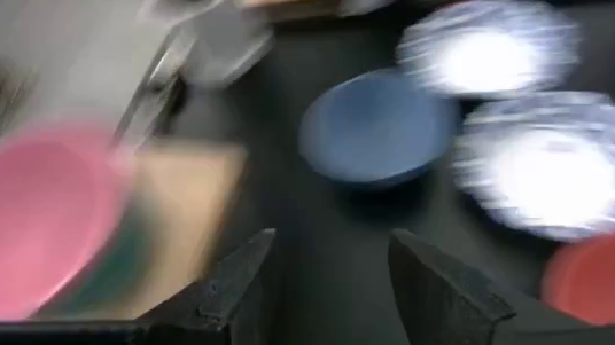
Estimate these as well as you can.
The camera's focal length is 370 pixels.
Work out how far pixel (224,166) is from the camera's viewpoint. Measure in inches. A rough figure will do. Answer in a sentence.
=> It's 13 inches away.
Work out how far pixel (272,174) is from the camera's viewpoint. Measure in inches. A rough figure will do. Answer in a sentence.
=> It's 20 inches away.
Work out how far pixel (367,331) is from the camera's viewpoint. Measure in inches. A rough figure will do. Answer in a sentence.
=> It's 15 inches away.
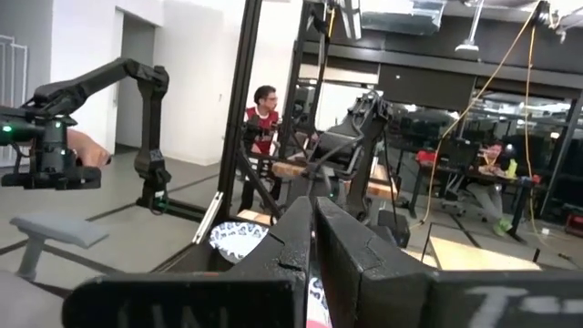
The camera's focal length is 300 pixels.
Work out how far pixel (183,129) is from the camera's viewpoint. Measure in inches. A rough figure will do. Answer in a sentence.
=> It's 159 inches away.
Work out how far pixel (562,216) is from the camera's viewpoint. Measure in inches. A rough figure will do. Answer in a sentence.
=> It's 135 inches away.
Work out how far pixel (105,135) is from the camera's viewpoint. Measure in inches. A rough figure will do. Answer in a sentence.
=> It's 151 inches away.
